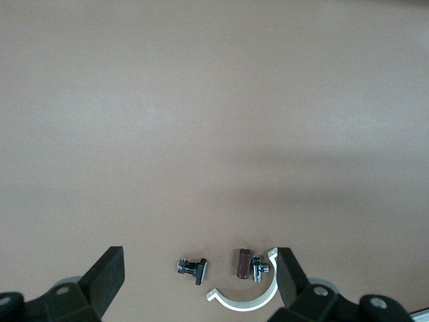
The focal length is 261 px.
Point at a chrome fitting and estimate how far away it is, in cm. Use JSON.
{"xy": [257, 268], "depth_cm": 59.4}
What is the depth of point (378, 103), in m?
0.58
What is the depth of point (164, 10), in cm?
54.8
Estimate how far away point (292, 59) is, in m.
0.56
